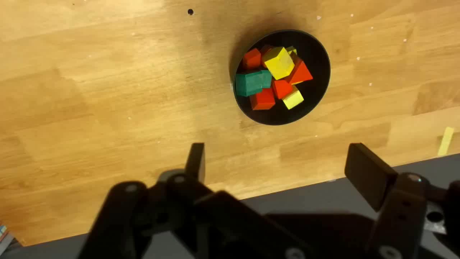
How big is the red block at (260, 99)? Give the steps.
True span ≈ 4.5 cm
Endpoints: (251, 102), (274, 97)
Span in pixels = sqrt((274 - 251)^2 + (102 - 97)^2) = 24 px
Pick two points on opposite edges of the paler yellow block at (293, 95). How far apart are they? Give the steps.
True span ≈ 3.3 cm
Endpoints: (284, 102), (299, 92)
Span in pixels = sqrt((299 - 284)^2 + (102 - 92)^2) = 18 px
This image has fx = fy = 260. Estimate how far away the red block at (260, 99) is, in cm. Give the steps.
Distance from the camera = focal length * true span / span in pixels = 260 * 4.5 / 24 = 48.8 cm
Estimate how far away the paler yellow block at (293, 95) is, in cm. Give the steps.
Distance from the camera = focal length * true span / span in pixels = 260 * 3.3 / 18 = 47.7 cm
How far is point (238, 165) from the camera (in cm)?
61.3
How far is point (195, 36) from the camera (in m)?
0.46
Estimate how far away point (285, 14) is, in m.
0.46
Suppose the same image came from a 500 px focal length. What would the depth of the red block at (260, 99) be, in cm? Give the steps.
Distance from the camera = focal length * true span / span in pixels = 500 * 4.5 / 24 = 93.8 cm
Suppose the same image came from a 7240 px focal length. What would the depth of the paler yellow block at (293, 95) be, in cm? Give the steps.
Distance from the camera = focal length * true span / span in pixels = 7240 * 3.3 / 18 = 1327.3 cm
